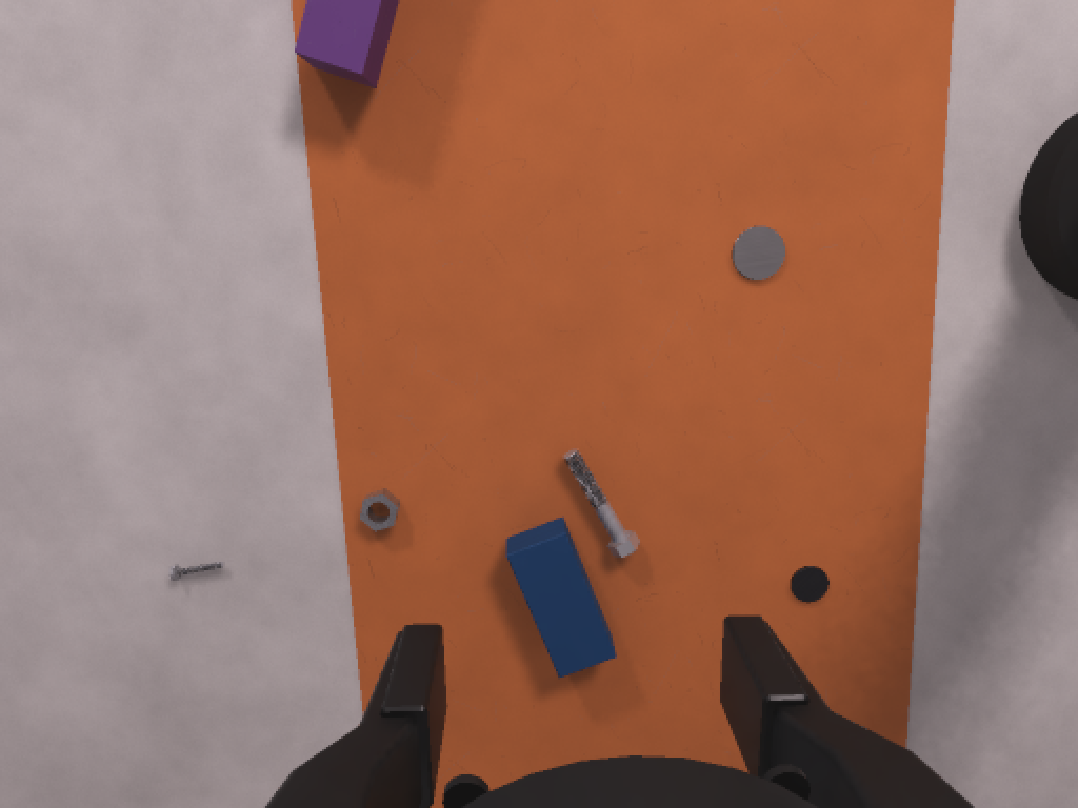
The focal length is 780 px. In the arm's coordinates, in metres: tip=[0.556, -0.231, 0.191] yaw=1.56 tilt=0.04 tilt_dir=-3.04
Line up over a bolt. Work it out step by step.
Bolt: pixel (603, 508)
Going straight down, the gripper lands at: (548, 409)
Gap right in the picture ≈ 0.023 m
Gap up in the picture ≈ -0.045 m
Picture right, in the arm's axes = (cos(yaw), sin(yaw)) = (cos(1.56), sin(1.56)) = (0.011, 1.000)
Picture up, in the arm's axes = (-sin(yaw), cos(yaw)) = (-1.000, 0.011)
Move = gap right × picture right + gap up × picture up = 0.023 × (0.011, 1.000) + (-0.045) × (-1.000, 0.011) = (0.045, 0.023) m
Goal = tip + move = (0.556, -0.231) + (0.045, 0.023) = (0.601, -0.208) m
Length of the move = √(0.045² + 0.023²) = 0.051 m
Already lined up (within 0.02 m)? 0.051 ≥ 0.02, so no
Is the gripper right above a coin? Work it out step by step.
Coin: pixel (759, 253)
Going straight down, the gripper lands at: (548, 409)
Gap right in the picture ≈ 0.093 m
Gap up in the picture ≈ 0.068 m
Picture right, in the arm's axes = (cos(yaw), sin(yaw)) = (cos(1.56), sin(1.56)) = (0.011, 1.000)
Picture up, in the arm's axes = (-sin(yaw), cos(yaw)) = (-1.000, 0.011)
Move = gap right × picture right + gap up × picture up = 0.093 × (0.011, 1.000) + 0.068 × (-1.000, 0.011) = (-0.067, 0.094) m
Goal = tip + move = (0.556, -0.231) + (-0.067, 0.094) = (0.489, -0.137) m
Length of the move = √((-0.067)² + 0.094²) = 0.115 m
Lined up (within 0.02 m)? 0.115 ≥ 0.02, so no
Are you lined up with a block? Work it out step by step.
Block: pixel (561, 596)
Going straight down, the gripper lands at: (548, 409)
Gap right in the picture ≈ 0.004 m
Gap up in the picture ≈ -0.082 m
Picture right, in the arm's axes = (cos(yaw), sin(yaw)) = (cos(1.56), sin(1.56)) = (0.011, 1.000)
Picture up, in the arm's axes = (-sin(yaw), cos(yaw)) = (-1.000, 0.011)
Move = gap right × picture right + gap up × picture up = 0.004 × (0.011, 1.000) + (-0.082) × (-1.000, 0.011) = (0.082, 0.003) m
Goal = tip + move = (0.556, -0.231) + (0.082, 0.003) = (0.638, -0.228) m
Length of the move = √(0.082² + 0.003²) = 0.082 m
Lined up (within 0.02 m)? 0.082 ≥ 0.02, so no
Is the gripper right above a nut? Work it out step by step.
Nut: pixel (371, 516)
Going straight down, the gripper lands at: (548, 409)
Gap right in the picture ≈ -0.082 m
Gap up in the picture ≈ -0.048 m
Picture right, in the arm's axes = (cos(yaw), sin(yaw)) = (cos(1.56), sin(1.56)) = (0.011, 1.000)
Picture up, in the arm's axes = (-sin(yaw), cos(yaw)) = (-1.000, 0.011)
Move = gap right × picture right + gap up × picture up = -0.082 × (0.011, 1.000) + (-0.048) × (-1.000, 0.011) = (0.047, -0.083) m
Goal = tip + move = (0.556, -0.231) + (0.047, -0.083) = (0.603, -0.314) m
Length of the move = √(0.047² + (-0.083)²) = 0.095 m
Lined up (within 0.02 m)? 0.095 ≥ 0.02, so no
